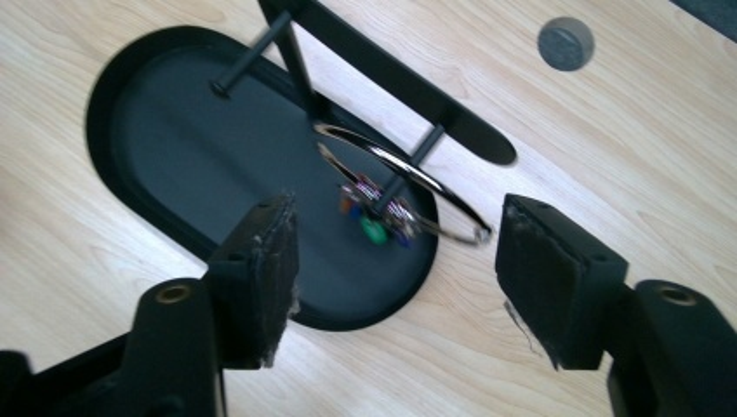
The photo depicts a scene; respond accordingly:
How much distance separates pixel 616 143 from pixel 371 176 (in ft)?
0.696

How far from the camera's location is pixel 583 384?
0.305m

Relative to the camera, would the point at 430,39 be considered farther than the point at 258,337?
Yes

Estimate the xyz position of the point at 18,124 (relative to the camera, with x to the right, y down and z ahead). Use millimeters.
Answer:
(-296, -71, 318)

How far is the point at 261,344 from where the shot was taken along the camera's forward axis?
7.2 centimetres

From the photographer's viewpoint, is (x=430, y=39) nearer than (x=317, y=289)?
No

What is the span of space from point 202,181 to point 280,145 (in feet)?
0.235

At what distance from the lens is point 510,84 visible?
1.067ft

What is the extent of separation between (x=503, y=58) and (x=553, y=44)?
0.047 meters

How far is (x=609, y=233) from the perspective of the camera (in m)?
0.315

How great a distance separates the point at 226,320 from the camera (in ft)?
0.233

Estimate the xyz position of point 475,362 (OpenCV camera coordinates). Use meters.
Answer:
(0.087, 0.125, 0.305)

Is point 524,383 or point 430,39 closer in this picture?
point 524,383

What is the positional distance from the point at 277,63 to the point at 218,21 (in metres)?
0.068

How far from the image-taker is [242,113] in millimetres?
317

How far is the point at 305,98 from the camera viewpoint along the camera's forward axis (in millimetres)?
287

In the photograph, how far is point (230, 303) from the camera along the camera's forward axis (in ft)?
0.229
